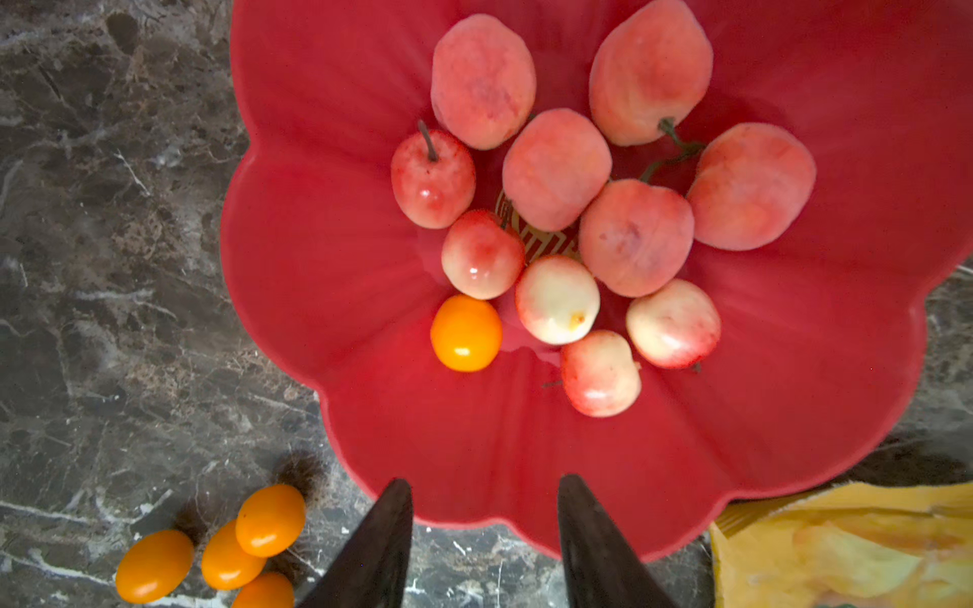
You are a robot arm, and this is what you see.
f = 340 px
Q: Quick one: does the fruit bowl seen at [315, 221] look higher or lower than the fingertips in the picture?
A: higher
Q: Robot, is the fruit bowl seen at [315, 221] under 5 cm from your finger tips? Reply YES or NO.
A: NO
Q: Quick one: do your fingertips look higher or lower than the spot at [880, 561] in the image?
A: higher
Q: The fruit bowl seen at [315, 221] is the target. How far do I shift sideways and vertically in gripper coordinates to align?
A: left by 7.1 cm / up by 5.3 cm
